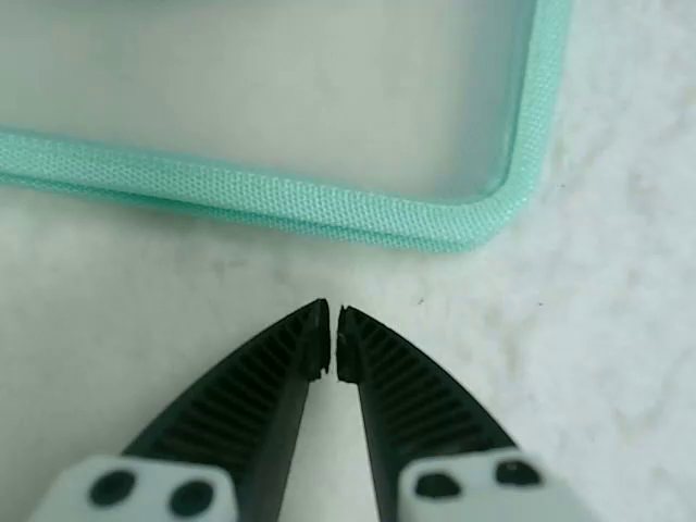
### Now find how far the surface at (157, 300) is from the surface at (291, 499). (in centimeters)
~7.0 centimeters

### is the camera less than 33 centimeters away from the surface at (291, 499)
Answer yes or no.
Yes

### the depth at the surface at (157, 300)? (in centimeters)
Maybe 14.8 centimeters.

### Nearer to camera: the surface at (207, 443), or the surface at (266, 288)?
The surface at (207, 443) is nearer.

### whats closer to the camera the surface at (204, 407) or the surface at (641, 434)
The surface at (204, 407) is in front.

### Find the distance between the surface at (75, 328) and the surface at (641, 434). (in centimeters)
~17.2 centimeters

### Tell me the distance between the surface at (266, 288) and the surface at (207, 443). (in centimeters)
I'd say 6.5 centimeters.

